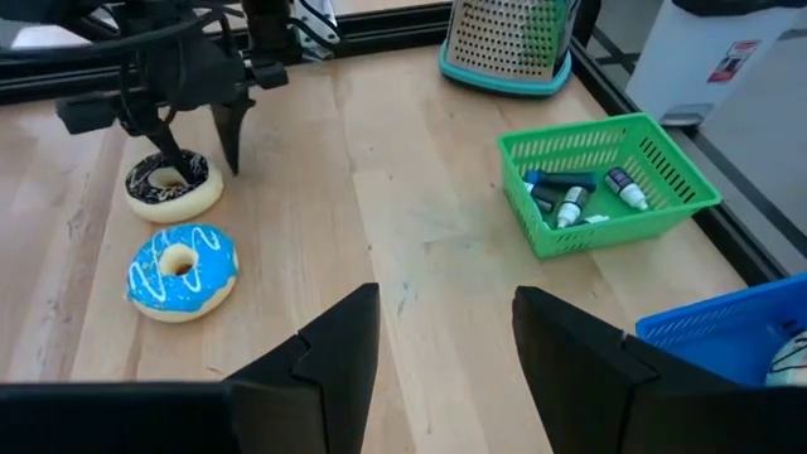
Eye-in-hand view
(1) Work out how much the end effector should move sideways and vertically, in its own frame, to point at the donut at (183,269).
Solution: 19.0 centimetres left, 9.0 centimetres down.
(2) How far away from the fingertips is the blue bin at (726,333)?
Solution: Roughly 31.1 centimetres.
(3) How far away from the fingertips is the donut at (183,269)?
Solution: Roughly 28.9 centimetres.
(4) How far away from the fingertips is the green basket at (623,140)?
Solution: Roughly 35.9 centimetres.
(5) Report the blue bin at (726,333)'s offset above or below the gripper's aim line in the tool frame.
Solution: 12.7 centimetres down.
